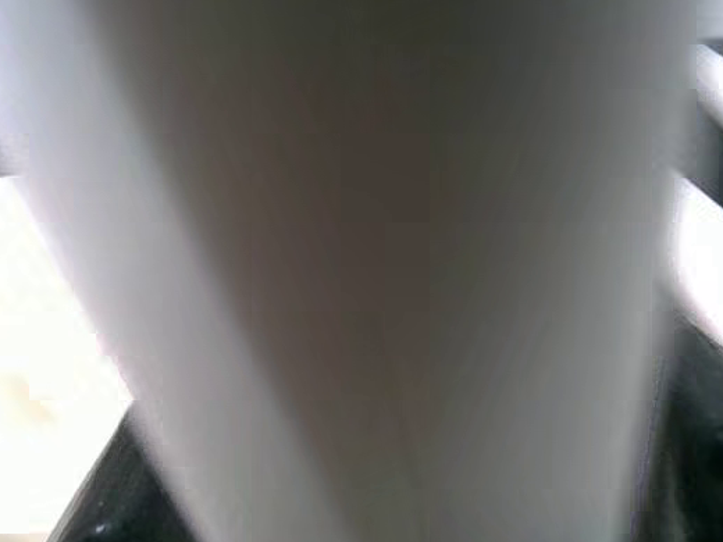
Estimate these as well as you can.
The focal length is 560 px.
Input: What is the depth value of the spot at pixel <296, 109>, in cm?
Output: 4.3 cm.
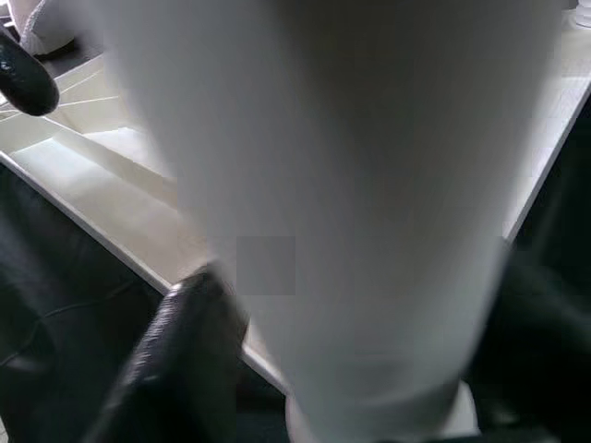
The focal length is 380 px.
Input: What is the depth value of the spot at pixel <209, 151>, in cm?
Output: 7.8 cm.
